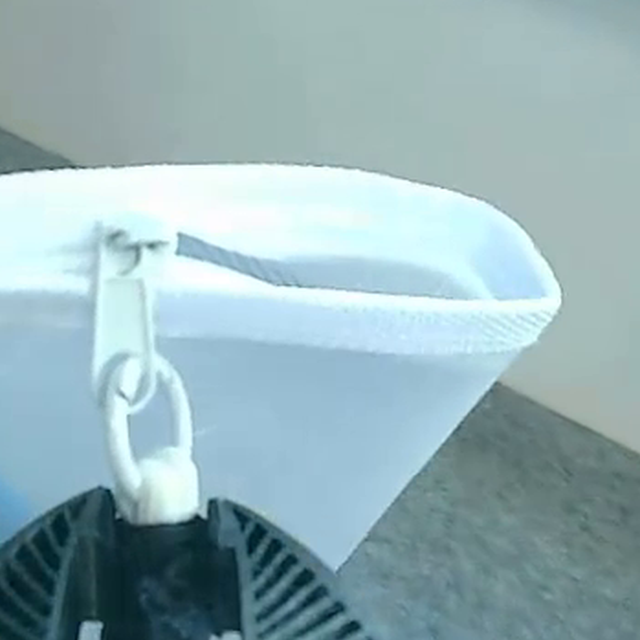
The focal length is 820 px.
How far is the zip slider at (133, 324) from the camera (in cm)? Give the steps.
Real size: about 3.0 cm
Edge pixels: (129, 413), (138, 217)
Apparent size = sqrt((138 - 129)^2 + (413 - 217)^2) = 196 px
Depth = focal length * real size / apparent size = 820 * 3.0 / 196 = 12.6 cm
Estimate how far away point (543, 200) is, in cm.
46.1
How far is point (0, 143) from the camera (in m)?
0.60
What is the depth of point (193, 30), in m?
0.52
